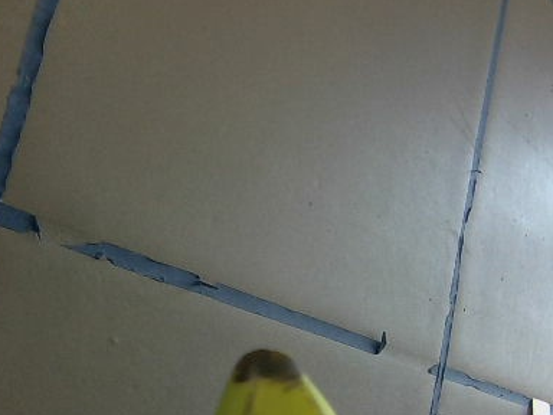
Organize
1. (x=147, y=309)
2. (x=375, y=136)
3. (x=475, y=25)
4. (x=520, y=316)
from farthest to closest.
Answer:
(x=520, y=316) → (x=475, y=25) → (x=375, y=136) → (x=147, y=309)

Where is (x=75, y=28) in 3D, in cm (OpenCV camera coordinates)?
(-9.6, -8.5, 32.2)

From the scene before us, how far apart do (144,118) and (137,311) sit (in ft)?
0.328

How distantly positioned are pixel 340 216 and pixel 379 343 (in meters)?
0.102

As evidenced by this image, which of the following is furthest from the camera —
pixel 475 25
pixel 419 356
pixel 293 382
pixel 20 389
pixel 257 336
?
pixel 475 25

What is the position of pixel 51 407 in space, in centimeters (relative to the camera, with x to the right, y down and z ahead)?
(-10.5, 9.3, 30.1)

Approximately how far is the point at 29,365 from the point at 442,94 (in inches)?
15.74

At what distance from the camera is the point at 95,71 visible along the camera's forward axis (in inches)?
12.95

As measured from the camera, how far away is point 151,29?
35.5cm

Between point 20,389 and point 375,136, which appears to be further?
point 375,136

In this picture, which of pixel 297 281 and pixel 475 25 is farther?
pixel 475 25

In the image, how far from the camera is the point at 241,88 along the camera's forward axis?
0.400m

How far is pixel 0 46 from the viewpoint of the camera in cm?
29.4

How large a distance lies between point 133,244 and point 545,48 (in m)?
0.536

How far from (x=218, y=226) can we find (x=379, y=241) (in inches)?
6.14

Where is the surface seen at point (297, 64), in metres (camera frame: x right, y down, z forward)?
(0.013, -0.091, 0.436)

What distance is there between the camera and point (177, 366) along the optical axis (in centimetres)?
35.6

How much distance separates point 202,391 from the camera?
367mm

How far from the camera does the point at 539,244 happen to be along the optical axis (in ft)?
2.264

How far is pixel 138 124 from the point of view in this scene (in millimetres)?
346

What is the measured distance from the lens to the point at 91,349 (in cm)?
31.8

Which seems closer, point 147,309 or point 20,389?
point 20,389
